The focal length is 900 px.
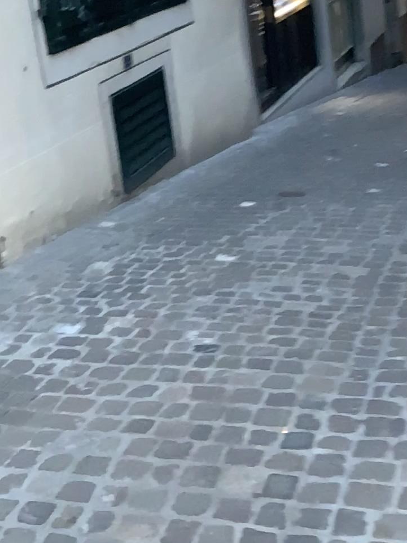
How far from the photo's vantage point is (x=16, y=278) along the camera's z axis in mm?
3974

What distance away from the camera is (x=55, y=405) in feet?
9.19

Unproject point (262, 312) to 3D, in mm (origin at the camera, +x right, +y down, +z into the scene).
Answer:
(215, 148, 3415)

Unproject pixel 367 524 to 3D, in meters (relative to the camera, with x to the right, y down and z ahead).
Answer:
(0.36, 0.55, 2.11)

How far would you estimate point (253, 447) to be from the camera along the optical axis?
2478mm

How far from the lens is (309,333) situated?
3.19 metres

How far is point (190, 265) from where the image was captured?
3991 mm

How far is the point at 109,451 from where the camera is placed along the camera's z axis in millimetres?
2512

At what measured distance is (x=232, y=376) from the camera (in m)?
2.91

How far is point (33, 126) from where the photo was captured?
4401 mm

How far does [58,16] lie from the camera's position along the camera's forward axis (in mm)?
4548
